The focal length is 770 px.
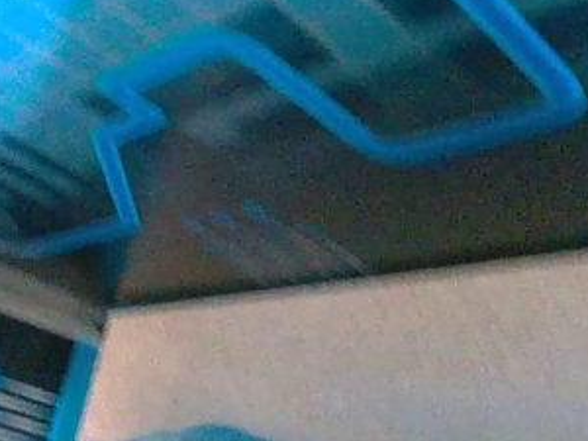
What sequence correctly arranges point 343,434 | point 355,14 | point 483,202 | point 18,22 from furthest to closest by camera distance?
point 343,434, point 483,202, point 18,22, point 355,14

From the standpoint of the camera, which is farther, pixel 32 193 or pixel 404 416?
pixel 32 193

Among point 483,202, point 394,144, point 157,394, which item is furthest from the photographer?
point 157,394

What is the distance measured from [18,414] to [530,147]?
0.67m

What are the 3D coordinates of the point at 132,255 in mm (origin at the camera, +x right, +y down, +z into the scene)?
(-155, 34, 722)

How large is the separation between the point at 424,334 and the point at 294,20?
295mm

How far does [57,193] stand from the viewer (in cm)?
61.6

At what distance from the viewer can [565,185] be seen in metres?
0.47

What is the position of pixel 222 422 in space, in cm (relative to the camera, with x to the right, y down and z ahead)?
(-6.5, 18.1, 69.0)

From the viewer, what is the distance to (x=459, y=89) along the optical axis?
0.40 meters

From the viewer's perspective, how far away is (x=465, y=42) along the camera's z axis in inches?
14.44

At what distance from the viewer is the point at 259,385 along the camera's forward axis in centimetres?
67.9

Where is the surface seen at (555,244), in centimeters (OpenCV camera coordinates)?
(17.0, 1.5, 53.4)

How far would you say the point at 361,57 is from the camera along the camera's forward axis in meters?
0.39

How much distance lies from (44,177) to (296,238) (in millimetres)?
207

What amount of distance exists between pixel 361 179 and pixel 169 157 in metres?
0.13

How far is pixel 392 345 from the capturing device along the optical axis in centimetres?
60.1

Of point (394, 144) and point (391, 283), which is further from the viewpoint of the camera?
point (391, 283)

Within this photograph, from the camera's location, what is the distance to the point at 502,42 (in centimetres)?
36.3

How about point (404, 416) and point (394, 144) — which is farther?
point (404, 416)

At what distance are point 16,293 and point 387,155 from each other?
552 mm

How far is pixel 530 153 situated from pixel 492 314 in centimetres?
15.3

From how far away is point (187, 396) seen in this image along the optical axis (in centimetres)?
73.7
